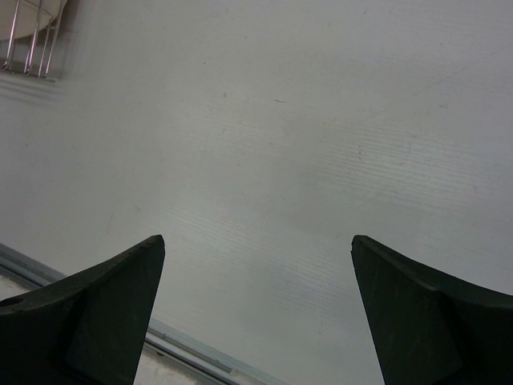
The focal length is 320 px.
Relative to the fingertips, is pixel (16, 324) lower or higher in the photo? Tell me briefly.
In the photo, pixel (16, 324) appears lower than the fingertips.
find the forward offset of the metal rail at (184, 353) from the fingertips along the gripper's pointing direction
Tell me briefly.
Roughly 1.9 cm.
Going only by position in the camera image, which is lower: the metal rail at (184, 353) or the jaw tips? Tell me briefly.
The metal rail at (184, 353) is lower in the camera image.
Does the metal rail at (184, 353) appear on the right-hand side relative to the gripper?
nope
